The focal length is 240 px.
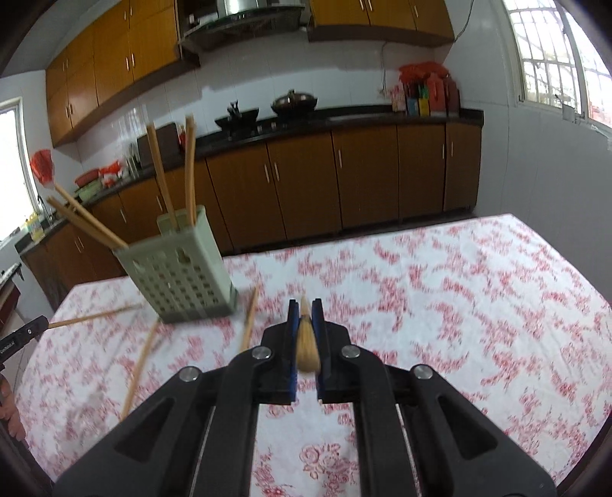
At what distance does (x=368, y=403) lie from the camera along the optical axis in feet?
0.178

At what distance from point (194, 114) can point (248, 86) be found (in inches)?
19.22

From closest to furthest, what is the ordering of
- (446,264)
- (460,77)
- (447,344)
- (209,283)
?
1. (447,344)
2. (209,283)
3. (446,264)
4. (460,77)

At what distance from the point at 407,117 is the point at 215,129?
4.707ft

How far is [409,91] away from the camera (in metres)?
1.429

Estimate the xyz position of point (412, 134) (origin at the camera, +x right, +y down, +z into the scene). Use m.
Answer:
(0.672, -0.721, 1.239)

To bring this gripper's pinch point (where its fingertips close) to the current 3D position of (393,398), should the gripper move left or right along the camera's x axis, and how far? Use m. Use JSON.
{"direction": "right", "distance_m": 0.025}

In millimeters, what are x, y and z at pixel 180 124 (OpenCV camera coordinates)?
(-1031, -1044, 1550)

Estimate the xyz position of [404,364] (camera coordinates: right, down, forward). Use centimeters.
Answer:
(10.5, 12.0, 20.9)

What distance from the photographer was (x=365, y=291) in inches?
12.31

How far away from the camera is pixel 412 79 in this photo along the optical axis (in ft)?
4.434

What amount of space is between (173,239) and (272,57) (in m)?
1.856

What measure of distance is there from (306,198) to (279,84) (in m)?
0.981

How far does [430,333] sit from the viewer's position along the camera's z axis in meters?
0.233

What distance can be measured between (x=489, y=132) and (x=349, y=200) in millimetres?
1202

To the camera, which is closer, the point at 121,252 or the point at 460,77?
the point at 121,252

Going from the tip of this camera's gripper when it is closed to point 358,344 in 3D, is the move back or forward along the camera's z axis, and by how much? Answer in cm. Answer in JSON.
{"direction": "forward", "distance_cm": 11.6}

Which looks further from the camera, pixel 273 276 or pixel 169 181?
pixel 169 181

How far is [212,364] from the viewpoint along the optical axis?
0.242 meters

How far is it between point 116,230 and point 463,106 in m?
2.901

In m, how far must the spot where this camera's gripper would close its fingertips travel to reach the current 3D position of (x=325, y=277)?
0.223

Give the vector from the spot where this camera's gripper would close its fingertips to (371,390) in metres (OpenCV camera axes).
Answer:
(0.019, 0.006, -0.070)

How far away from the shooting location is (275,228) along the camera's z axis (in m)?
1.532

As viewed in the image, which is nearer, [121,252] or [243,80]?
[121,252]

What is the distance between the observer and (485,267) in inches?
11.76

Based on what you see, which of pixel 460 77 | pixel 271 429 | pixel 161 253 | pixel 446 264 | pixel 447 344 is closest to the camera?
pixel 271 429

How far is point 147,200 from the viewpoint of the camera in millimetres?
1315
